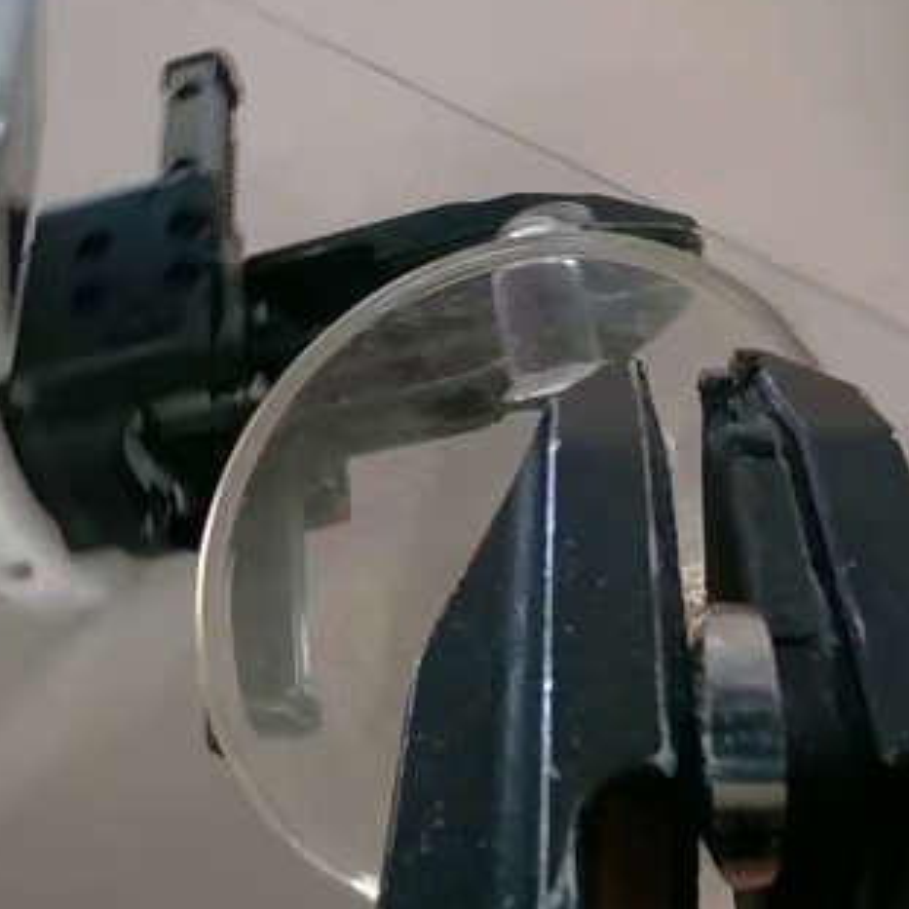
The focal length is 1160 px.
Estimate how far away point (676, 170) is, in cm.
30.1
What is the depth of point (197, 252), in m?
0.181
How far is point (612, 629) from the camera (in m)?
0.062
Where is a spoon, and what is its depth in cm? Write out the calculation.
Location: (740, 764)
Edge pixels: (734, 605), (753, 888)
Size in the image = sqrt((753 - 734)^2 + (888 - 605)^2) = 284 px
Real size: about 1.5 cm
Distance = focal length * real size / size in the image = 1160 * 1.5 / 284 = 6.1 cm
